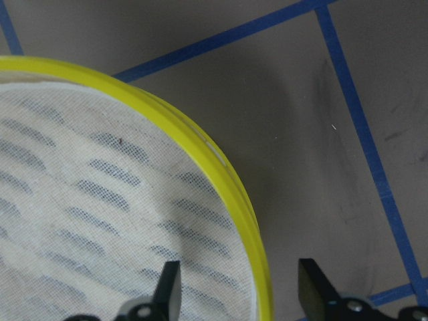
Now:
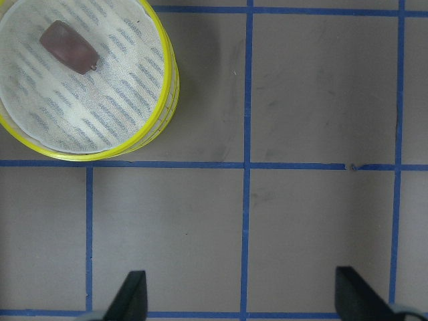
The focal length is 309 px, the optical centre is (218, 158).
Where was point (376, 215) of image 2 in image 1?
out of view
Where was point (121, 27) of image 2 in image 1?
[94, 156]
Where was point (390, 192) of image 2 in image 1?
out of view
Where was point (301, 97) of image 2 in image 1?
out of view
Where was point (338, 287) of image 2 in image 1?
on the gripper
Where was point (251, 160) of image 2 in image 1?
[424, 274]
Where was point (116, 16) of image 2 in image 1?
[74, 136]
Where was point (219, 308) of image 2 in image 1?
out of view
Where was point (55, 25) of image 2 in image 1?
out of view
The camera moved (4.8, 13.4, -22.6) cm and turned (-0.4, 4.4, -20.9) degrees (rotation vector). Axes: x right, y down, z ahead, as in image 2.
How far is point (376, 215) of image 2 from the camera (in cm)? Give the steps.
Same point in image 1: out of view, so can't triangulate
Depth ≈ 48.3 cm
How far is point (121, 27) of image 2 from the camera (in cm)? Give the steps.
Same point in image 1: (94, 156)
Lens distortion: small
Corrected for the turn = (94, 156) rotated by (0.4, -4.4, 20.9) degrees = (76, 104)
Shift in y = 104 - 27 = 77 px
Pixels from centre = 104 - 158 = -54 px
Depth = (focal length · move down - pixels from centre · move ahead) / shift = (309 · 13.4 - (-54) · (-22.6)) / 77 = (4140.6 - 1220.4) / 77 = 2920.2 / 77 = 37.9 cm
